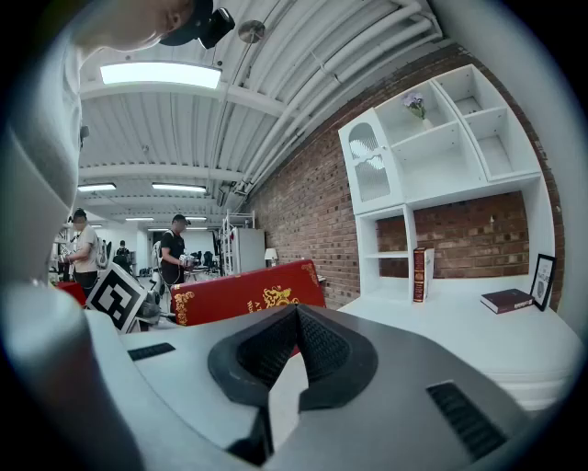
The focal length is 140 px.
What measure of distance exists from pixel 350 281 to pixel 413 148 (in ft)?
3.57

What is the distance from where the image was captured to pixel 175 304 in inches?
6.13

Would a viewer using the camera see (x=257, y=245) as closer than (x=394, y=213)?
No

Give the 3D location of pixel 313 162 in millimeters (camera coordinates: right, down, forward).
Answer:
(206, -871, 1534)

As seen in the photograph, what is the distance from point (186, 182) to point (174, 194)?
1.15 metres

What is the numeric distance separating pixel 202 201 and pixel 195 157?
2.06 metres

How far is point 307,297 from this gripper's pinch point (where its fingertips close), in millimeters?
164

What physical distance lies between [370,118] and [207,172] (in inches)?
119.22

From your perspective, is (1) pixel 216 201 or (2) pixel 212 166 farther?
(1) pixel 216 201

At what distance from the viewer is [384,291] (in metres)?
0.76

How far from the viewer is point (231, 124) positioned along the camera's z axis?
5.306 ft

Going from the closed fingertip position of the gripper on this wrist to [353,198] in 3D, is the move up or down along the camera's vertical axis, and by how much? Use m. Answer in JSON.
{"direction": "up", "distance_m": 0.279}

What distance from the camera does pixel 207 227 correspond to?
4279 millimetres

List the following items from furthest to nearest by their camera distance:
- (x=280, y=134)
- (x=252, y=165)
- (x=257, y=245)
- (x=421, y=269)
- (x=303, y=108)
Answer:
(x=257, y=245), (x=252, y=165), (x=280, y=134), (x=303, y=108), (x=421, y=269)

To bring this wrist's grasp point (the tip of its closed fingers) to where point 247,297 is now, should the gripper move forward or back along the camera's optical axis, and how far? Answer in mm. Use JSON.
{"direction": "forward", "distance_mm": 102}

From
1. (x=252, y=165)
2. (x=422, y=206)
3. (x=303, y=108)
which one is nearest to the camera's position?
(x=422, y=206)

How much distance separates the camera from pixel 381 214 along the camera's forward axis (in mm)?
731

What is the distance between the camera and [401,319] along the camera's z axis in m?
0.44

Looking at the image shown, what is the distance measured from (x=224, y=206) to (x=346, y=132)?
13.738 ft

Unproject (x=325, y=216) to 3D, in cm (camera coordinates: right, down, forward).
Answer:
(30.3, -19.5, 140.9)

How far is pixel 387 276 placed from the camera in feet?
2.90

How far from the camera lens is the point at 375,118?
618mm

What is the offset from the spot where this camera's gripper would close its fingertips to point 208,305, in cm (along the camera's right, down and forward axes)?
(-12.7, 5.4, 7.1)

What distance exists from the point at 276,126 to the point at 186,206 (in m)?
4.42

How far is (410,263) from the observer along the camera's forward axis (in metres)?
0.55

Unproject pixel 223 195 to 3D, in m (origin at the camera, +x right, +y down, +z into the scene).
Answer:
(-1.910, -1.053, 3.334)
